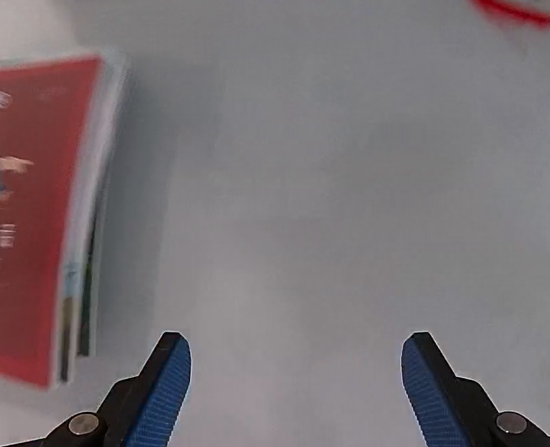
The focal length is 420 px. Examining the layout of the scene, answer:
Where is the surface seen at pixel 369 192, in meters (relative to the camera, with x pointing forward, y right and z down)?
(0.303, 0.070, -0.023)

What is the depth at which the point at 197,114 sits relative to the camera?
319mm

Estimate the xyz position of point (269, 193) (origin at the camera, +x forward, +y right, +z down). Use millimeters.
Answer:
(305, -4, -22)

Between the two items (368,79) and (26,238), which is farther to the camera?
(368,79)

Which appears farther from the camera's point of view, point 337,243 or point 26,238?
point 337,243

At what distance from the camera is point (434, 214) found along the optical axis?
0.299 metres

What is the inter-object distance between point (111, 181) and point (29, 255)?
0.100 meters

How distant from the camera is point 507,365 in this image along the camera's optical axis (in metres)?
0.274

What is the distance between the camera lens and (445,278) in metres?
0.289

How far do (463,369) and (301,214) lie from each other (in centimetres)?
16.9

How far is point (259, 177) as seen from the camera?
0.307m

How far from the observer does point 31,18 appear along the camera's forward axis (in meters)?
0.352

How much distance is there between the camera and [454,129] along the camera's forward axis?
1.023ft

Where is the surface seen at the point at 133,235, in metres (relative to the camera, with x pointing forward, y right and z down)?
(0.301, -0.107, 0.009)

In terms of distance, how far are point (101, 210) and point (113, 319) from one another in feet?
0.265

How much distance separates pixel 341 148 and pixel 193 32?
16.9 cm

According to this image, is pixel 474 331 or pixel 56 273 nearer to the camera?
pixel 56 273

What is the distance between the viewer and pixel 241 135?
31.5cm

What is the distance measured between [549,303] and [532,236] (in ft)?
0.190

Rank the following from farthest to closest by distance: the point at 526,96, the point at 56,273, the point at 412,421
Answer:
the point at 526,96
the point at 412,421
the point at 56,273

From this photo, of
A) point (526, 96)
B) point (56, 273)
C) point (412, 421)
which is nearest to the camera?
point (56, 273)

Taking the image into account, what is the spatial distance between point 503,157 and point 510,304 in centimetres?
12.2

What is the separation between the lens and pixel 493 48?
0.328m
